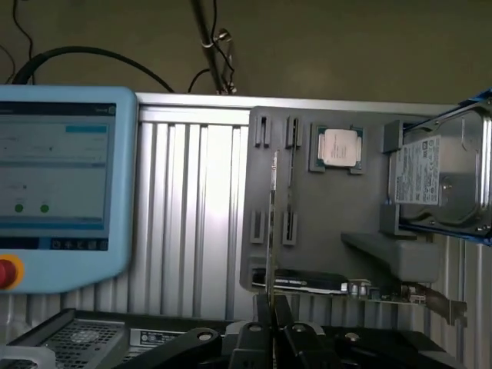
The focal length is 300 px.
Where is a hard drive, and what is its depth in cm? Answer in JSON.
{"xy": [438, 177], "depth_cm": 26.0}
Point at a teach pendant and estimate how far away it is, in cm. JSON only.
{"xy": [53, 185], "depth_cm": 33.2}
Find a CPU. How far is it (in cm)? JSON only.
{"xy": [339, 146], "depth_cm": 34.6}
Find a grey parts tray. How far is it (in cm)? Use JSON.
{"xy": [323, 230], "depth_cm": 35.6}
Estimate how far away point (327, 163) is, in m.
0.346
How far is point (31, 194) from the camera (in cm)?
33.1
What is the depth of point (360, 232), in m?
0.356
